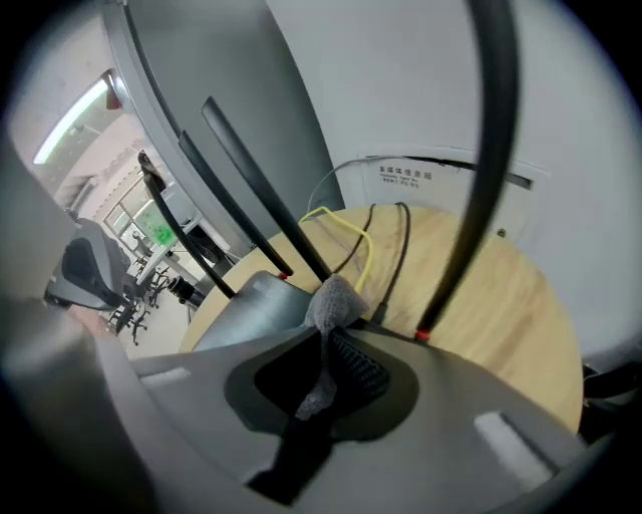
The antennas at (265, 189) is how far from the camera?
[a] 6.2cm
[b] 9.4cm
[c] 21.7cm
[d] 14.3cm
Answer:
[b]
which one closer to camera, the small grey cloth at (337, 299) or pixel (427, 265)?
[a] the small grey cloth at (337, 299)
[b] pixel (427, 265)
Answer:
[a]
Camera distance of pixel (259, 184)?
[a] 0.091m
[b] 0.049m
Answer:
[a]
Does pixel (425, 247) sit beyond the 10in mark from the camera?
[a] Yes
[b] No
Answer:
[b]
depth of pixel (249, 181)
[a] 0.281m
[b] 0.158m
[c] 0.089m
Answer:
[c]
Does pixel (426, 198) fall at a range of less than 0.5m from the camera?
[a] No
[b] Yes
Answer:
[b]
